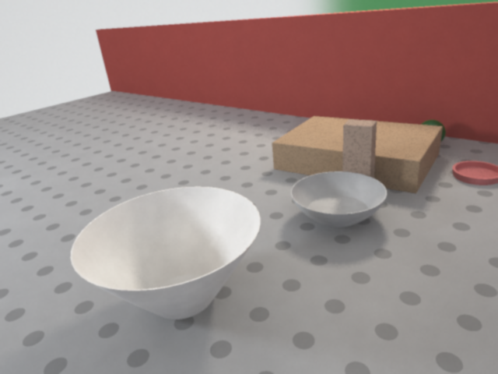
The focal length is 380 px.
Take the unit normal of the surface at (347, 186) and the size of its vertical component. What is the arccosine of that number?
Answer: ~50°
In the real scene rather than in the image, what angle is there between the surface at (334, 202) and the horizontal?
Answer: ~0°
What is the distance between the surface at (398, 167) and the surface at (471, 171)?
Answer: ~4.8 in
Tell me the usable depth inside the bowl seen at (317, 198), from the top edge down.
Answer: ~1.0 in
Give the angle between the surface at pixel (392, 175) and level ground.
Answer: ~90°
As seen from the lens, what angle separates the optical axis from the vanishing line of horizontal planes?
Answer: ~26°
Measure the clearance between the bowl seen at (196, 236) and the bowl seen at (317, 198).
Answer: ~3.4 in
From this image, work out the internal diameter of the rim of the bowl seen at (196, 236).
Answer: ~6.1 in
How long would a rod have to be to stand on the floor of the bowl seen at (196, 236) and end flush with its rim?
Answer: ~2.9 in
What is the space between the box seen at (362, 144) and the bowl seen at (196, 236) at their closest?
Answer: ~7.1 in
